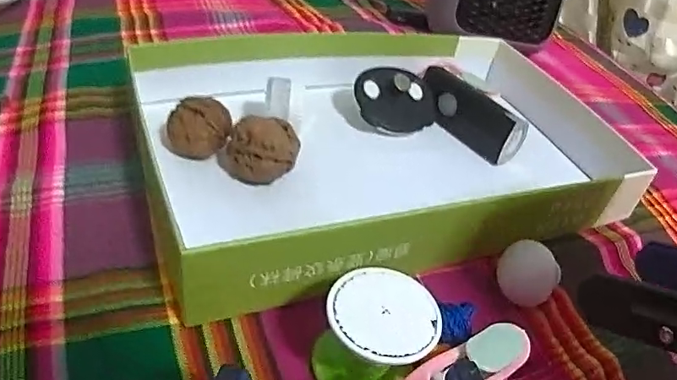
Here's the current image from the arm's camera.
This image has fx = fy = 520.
Facing the lens head-on, would the grey knob be off to your left or right?
Left.

If I want to set a napkin beside the grey knob on the side away from the black disc, which side of the grey knob is that in the image, left or right?
Right.

For a grab at the centre of this view, which way should the robot correct to get the black flashlight, left or right?
Right.

